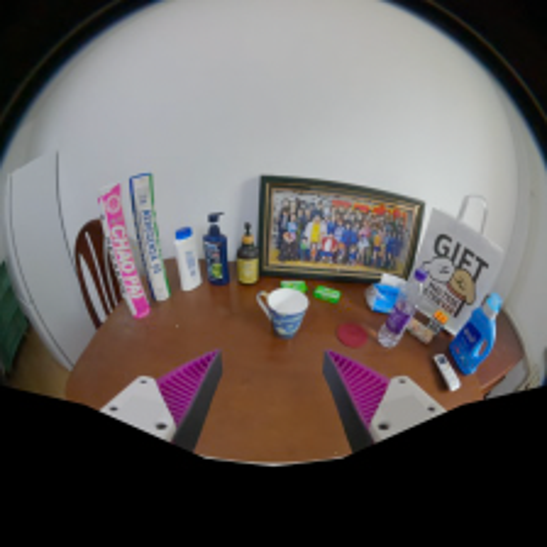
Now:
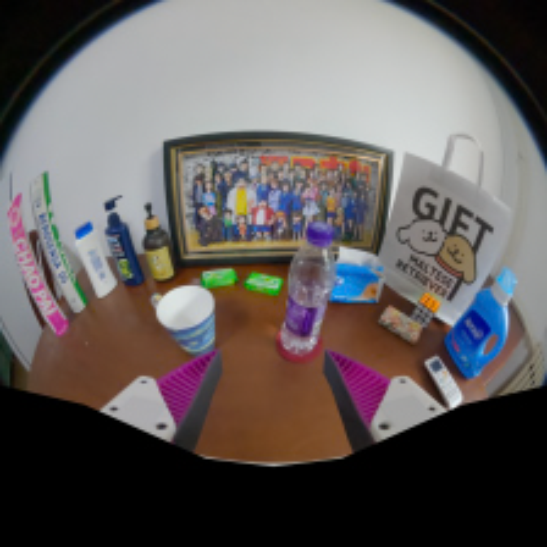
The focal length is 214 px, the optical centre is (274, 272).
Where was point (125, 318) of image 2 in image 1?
[217, 309]
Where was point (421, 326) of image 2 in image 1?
[433, 333]
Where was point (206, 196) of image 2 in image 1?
[290, 224]
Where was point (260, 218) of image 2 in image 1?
[327, 246]
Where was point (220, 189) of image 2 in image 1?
[301, 220]
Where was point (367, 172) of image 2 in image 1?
[404, 217]
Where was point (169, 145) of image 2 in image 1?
[265, 179]
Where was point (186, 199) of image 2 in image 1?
[273, 223]
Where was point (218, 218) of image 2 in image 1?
[297, 242]
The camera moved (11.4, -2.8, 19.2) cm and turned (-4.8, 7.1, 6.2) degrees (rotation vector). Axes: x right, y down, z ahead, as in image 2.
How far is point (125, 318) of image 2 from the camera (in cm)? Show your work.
Match in image 1: (217, 309)
Lens distortion: too large to triangulate
Depth ≈ 39.7 cm
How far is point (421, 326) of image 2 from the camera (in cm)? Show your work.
Match in image 1: (433, 333)
Lens distortion: too large to triangulate
Depth ≈ 39.4 cm
